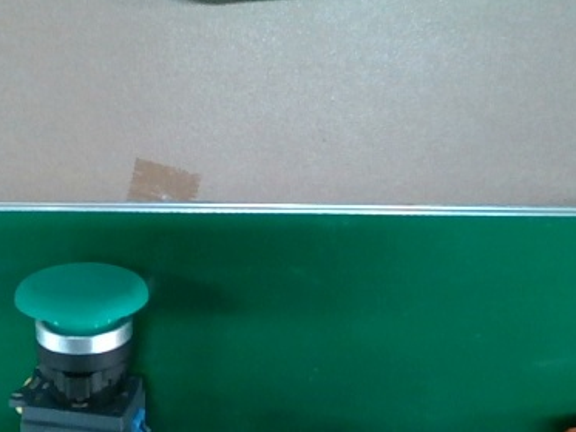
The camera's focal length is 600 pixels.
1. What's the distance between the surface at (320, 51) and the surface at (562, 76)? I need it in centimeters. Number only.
9.6
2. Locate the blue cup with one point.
blue cup not found
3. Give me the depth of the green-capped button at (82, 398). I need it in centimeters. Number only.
16.5
